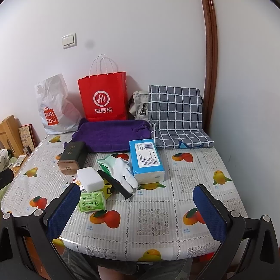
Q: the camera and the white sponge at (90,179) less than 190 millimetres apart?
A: No
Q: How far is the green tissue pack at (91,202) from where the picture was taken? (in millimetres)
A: Roughly 296 millimetres
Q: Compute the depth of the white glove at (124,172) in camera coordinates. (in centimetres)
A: Roughly 37.8 centimetres
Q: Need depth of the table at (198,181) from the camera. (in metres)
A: Roughly 0.391 metres
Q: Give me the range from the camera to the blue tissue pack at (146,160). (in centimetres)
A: Roughly 39.5 centimetres
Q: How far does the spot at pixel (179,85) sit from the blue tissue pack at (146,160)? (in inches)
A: Roughly 21.5 inches
